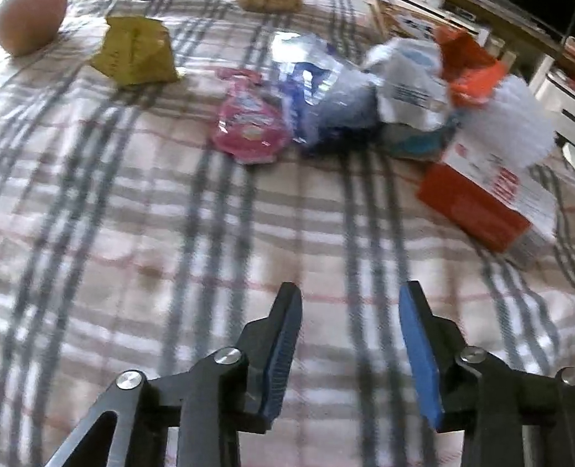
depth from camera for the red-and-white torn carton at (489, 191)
167mm
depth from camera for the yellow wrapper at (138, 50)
184mm
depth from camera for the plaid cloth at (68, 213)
152mm
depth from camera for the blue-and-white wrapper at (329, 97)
165mm
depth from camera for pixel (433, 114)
175mm
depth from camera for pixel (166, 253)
153mm
